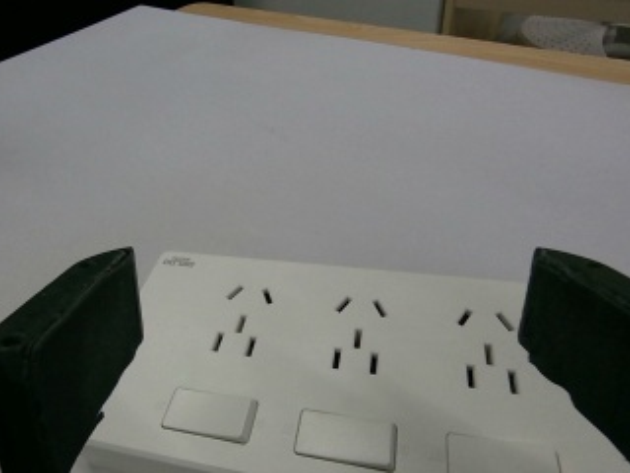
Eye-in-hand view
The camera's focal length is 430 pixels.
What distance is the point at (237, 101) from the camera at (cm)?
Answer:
34.7 centimetres.
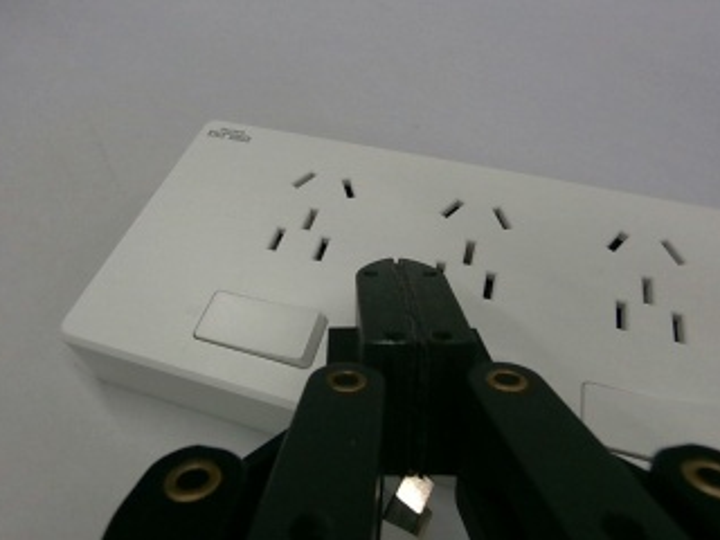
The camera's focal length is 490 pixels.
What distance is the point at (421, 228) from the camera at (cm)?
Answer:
13.2 centimetres.
